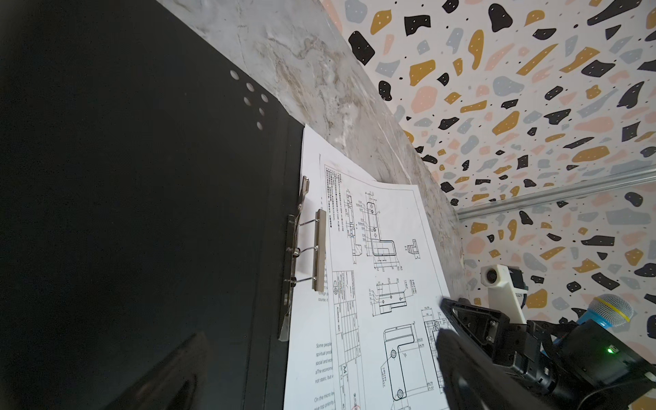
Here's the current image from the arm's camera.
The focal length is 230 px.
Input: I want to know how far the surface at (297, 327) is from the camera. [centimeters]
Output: ~19.2 cm
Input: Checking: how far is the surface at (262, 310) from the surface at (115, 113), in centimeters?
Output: ~14.5 cm
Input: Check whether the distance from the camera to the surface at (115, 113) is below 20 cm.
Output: yes
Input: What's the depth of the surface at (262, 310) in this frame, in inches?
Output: ~6.7 in
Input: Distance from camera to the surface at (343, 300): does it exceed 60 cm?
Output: no
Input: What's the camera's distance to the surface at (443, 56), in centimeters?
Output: ~42.8 cm
